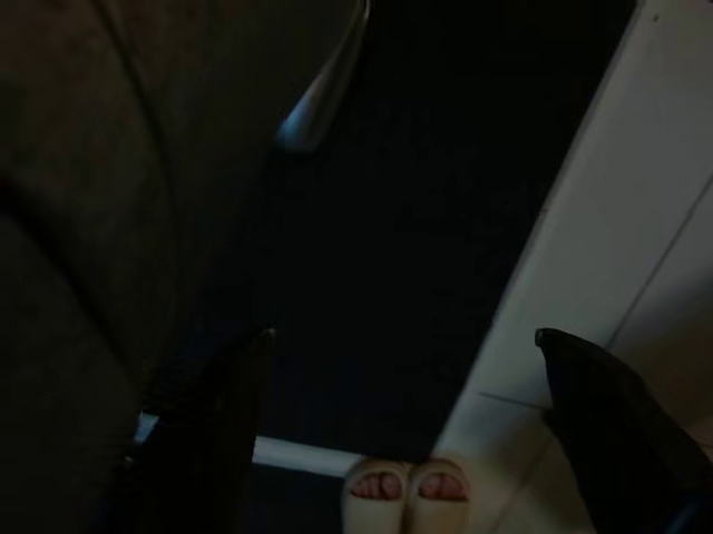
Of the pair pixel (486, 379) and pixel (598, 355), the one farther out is pixel (486, 379).
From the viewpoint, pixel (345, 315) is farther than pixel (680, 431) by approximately 0.514 m.
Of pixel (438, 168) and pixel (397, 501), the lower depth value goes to pixel (438, 168).
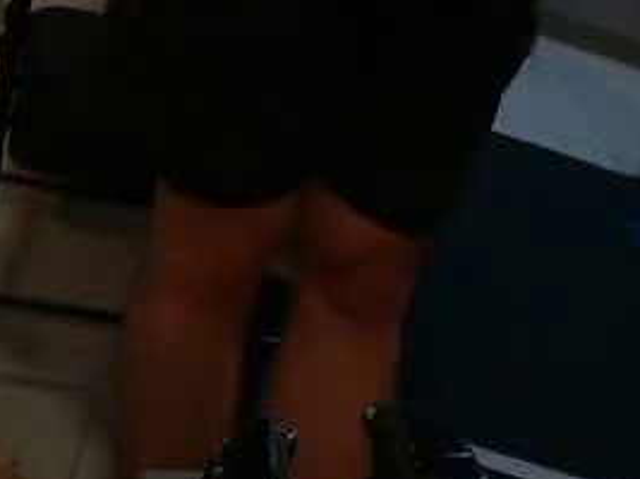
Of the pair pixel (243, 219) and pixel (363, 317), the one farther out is pixel (363, 317).
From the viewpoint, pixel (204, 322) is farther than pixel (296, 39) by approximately 0.128 m.
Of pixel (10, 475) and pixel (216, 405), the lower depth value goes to pixel (10, 475).
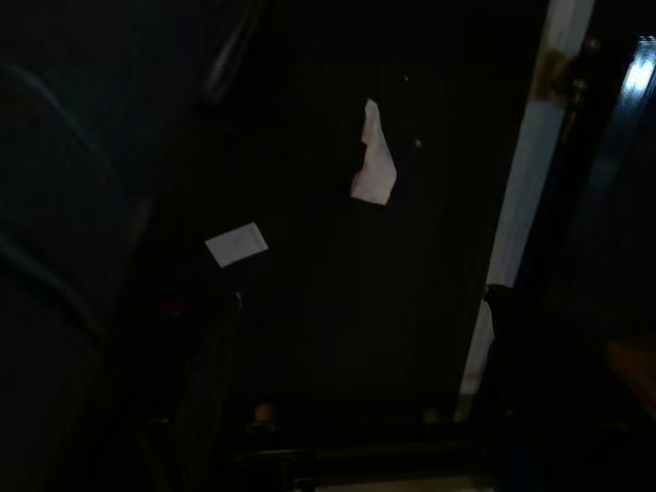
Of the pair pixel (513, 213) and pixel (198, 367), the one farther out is pixel (513, 213).
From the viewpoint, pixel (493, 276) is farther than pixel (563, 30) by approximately 0.172 m.
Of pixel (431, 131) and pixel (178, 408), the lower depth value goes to pixel (178, 408).
